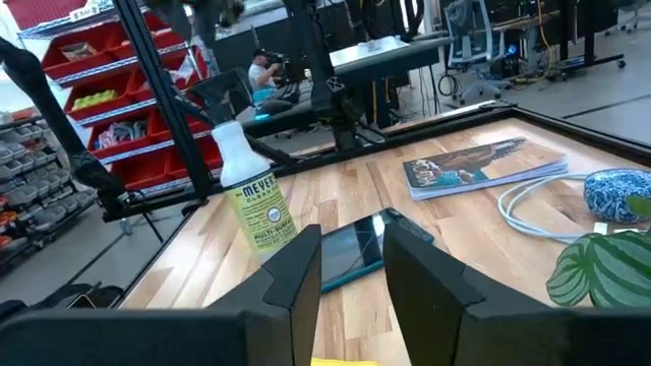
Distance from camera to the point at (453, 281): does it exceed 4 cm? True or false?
true
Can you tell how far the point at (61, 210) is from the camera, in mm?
Roughly 3783 mm.
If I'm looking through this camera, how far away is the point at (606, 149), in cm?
That's 48.8 cm.
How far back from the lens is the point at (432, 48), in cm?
I'd say 111.4 cm.
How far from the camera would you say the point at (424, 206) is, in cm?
Looks like 48.7 cm.
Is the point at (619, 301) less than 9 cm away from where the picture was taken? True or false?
false
